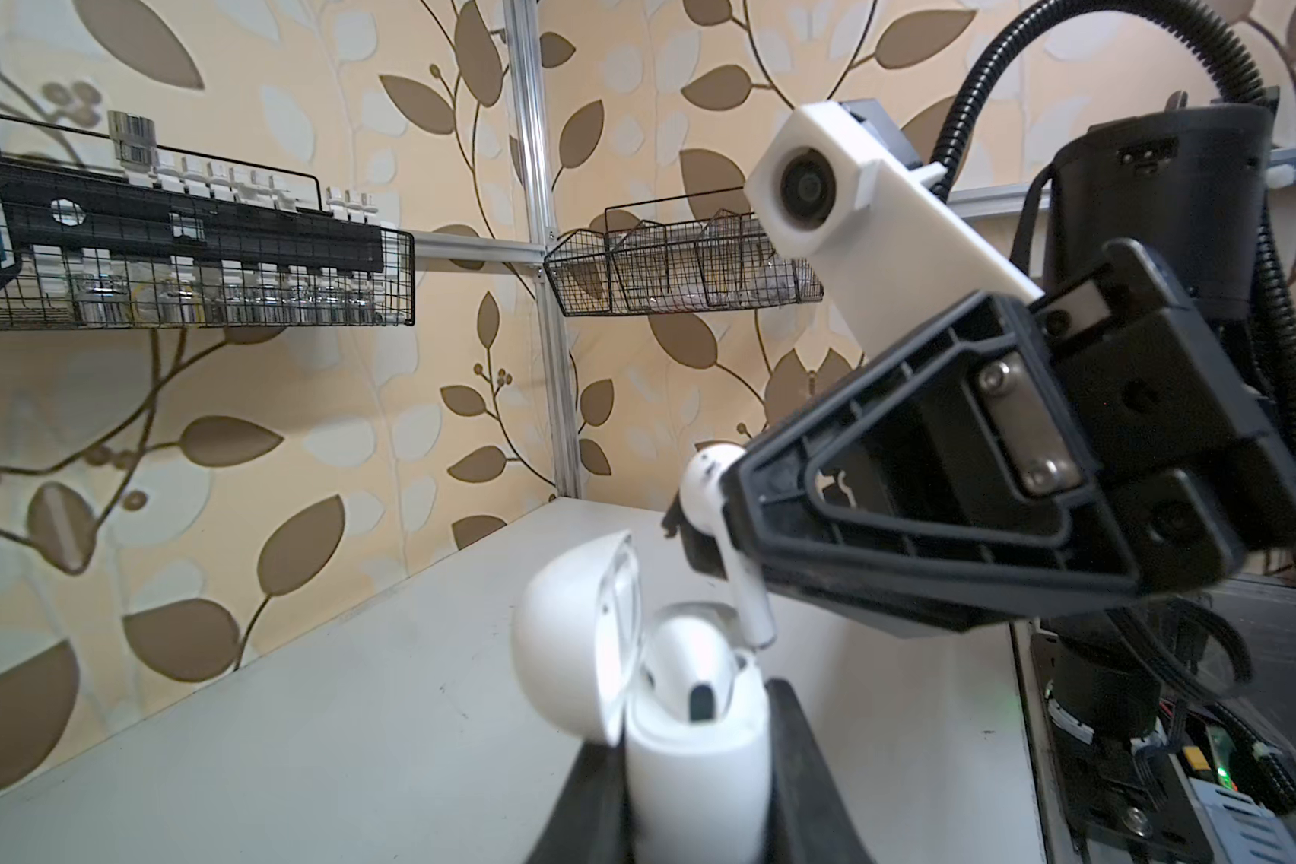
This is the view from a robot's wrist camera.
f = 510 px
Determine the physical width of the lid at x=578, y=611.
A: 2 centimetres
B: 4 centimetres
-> A
